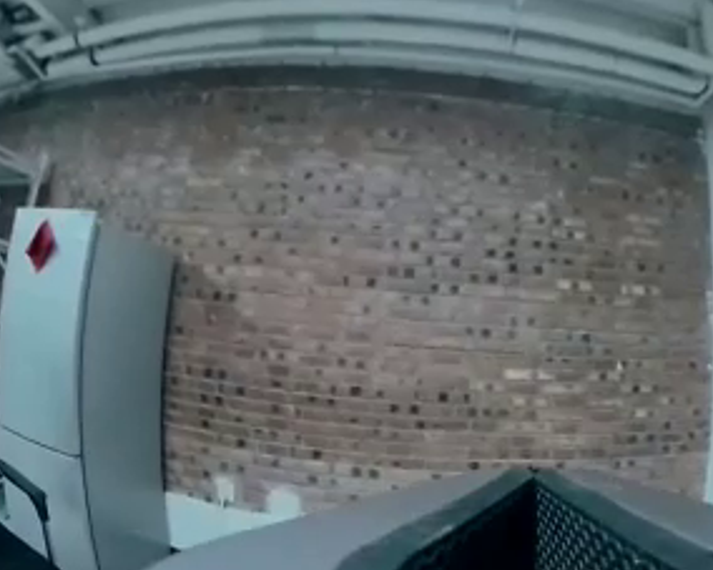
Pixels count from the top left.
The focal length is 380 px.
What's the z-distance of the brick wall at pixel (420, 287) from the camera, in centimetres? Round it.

Close to 162 centimetres.

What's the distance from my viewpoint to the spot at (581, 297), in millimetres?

Roughly 1439 millimetres.

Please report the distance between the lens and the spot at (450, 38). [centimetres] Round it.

That's 145 centimetres.

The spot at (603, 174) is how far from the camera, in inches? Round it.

Roughly 58 inches.

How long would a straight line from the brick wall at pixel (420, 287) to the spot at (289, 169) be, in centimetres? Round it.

Straight line: 83 centimetres.

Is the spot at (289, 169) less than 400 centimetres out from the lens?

yes

